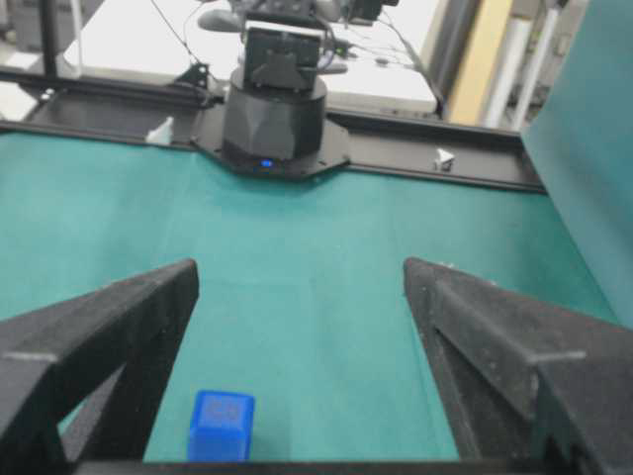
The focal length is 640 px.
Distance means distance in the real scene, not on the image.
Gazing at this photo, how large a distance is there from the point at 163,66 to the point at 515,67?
3.831 ft

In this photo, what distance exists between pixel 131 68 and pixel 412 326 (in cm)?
60.9

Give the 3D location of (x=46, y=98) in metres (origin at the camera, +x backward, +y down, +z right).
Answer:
(-0.807, -0.187, -0.333)

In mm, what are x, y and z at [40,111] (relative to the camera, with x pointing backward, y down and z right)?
(-775, -164, -328)

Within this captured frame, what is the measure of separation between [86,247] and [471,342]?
0.53 metres

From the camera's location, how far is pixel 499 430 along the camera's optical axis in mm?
118

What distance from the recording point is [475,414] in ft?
0.40

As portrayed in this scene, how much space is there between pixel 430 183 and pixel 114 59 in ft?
1.69

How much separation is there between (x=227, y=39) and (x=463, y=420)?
105.6cm

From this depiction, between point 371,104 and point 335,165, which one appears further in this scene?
point 371,104

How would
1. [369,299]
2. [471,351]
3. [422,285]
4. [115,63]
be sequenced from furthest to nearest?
[115,63], [369,299], [422,285], [471,351]

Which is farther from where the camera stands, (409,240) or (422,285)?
(409,240)

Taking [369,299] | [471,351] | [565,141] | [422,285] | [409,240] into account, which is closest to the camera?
[471,351]

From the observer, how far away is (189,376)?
1.592ft

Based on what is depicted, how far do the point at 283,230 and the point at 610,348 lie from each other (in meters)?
0.57

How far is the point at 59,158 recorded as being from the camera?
698 millimetres

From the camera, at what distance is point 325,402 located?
0.49 meters

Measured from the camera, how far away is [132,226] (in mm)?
623

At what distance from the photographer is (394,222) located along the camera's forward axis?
70.4 centimetres

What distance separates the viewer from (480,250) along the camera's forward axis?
0.69 metres

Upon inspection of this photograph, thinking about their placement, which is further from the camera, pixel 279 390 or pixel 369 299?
pixel 369 299

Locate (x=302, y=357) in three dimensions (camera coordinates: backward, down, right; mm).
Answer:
(-520, 89, -8)

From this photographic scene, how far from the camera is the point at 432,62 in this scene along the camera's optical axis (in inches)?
70.81
